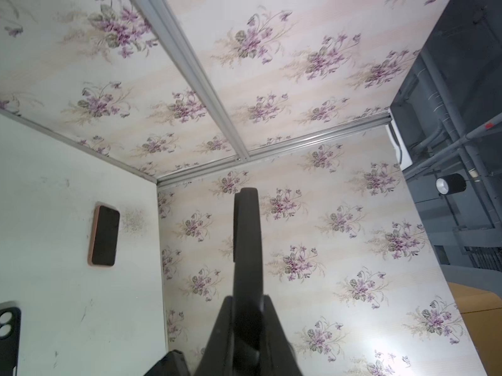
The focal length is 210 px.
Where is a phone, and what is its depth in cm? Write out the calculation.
Pixel: (106, 222)
Edge pixels: (92, 234), (117, 237)
Size in the image = √((117 - 92)² + (237 - 234)²) = 25 px
True size ≈ 6.6 cm
Depth = focal length · true size / size in the image = 210 · 6.6 / 25 = 55.4 cm
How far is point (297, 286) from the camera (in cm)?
76.2
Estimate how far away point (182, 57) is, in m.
0.38
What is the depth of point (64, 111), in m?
0.49
